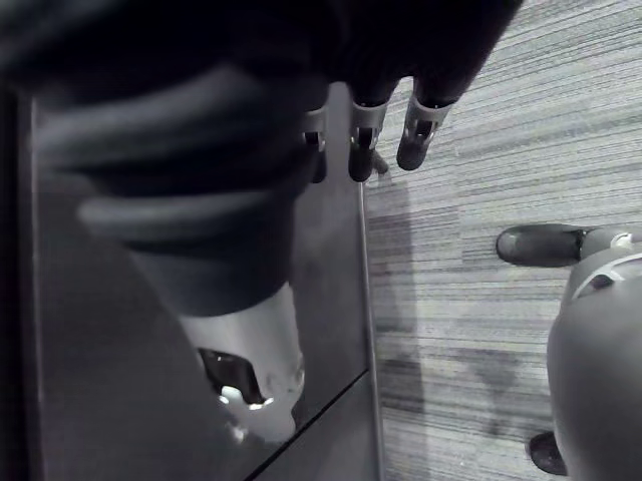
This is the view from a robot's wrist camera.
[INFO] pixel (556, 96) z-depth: 19.1in
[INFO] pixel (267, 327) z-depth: 2.9in
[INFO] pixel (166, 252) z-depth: 2.4in
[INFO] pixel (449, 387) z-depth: 21.4in
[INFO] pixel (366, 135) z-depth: 6.0in
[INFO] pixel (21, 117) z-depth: 4.1in
